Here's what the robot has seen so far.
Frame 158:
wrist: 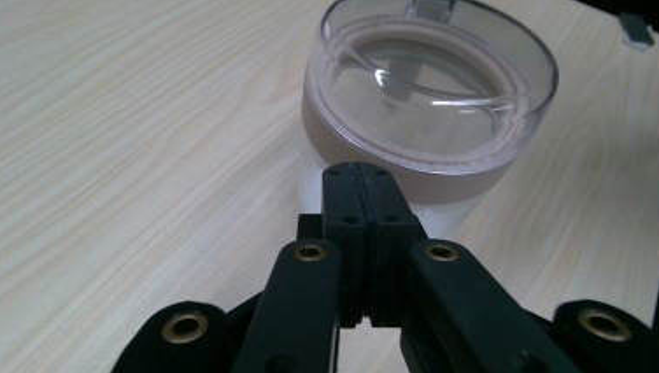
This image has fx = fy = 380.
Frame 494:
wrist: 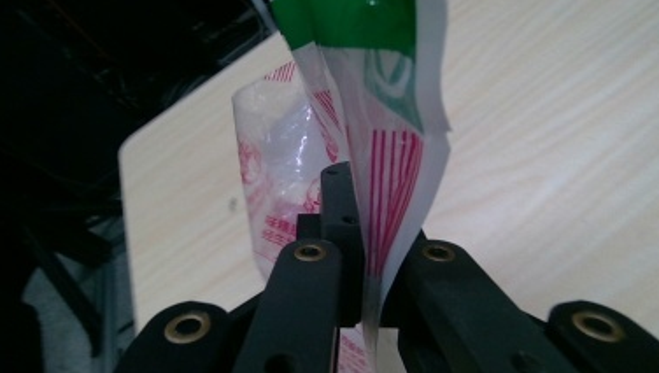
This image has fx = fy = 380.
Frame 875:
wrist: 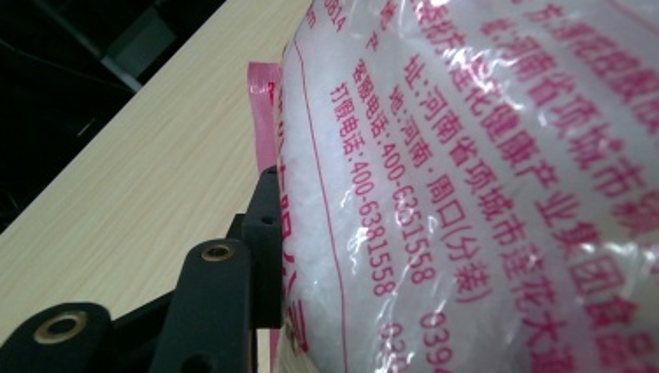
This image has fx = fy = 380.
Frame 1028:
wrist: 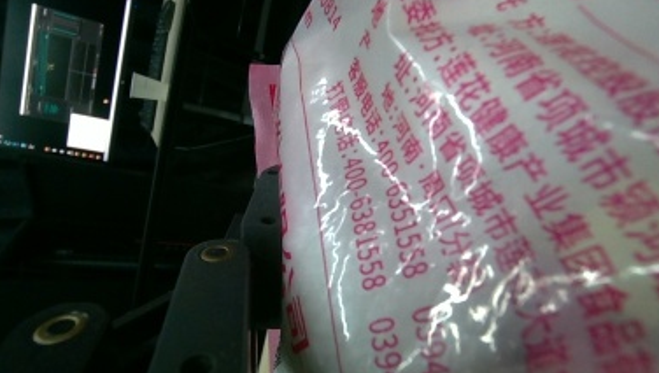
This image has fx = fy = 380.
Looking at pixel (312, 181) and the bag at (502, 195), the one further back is pixel (312, 181).
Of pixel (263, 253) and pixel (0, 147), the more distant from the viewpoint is pixel (0, 147).
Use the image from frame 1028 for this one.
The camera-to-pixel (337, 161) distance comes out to 3.4 in.
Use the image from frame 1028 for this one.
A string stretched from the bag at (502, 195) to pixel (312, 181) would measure 1.7 in.
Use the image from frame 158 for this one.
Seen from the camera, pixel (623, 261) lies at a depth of 8.3 in.
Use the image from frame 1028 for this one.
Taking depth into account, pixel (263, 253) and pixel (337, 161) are 1.1 in apart.
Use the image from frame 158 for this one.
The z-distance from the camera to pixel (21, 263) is 6.9 in.
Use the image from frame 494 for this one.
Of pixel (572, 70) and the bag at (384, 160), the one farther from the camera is pixel (572, 70).
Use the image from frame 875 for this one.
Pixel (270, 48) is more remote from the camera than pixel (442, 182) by 11.1 in.
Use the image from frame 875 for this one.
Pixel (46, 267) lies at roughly 12.9 in from the camera.
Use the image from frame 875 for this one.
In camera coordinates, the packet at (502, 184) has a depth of 2.3 in.
